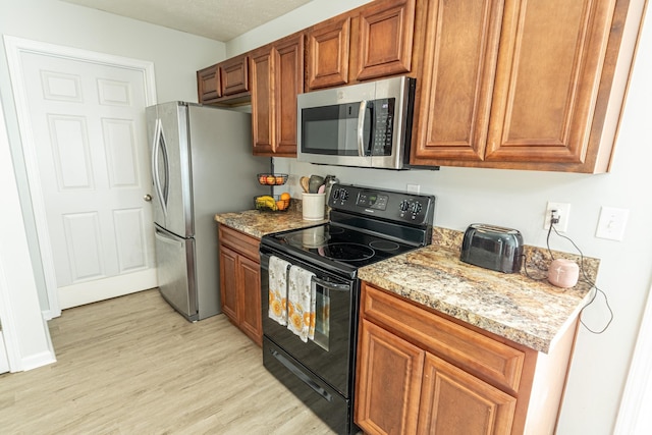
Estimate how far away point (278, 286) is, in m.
1.783
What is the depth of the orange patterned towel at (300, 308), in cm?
163.7
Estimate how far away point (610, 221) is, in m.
1.241
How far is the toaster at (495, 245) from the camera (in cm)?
139.6
